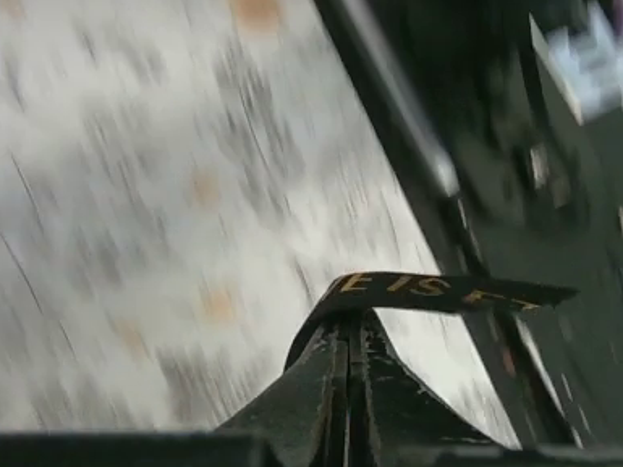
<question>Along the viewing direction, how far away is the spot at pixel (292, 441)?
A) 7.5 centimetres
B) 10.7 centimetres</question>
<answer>A</answer>
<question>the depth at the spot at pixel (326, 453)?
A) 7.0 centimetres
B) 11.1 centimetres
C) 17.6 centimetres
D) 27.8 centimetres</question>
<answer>A</answer>
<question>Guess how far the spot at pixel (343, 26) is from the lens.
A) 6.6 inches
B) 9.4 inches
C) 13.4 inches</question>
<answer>C</answer>
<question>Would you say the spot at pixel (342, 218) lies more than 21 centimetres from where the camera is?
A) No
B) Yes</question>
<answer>B</answer>
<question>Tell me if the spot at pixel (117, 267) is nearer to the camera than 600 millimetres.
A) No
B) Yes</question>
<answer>B</answer>
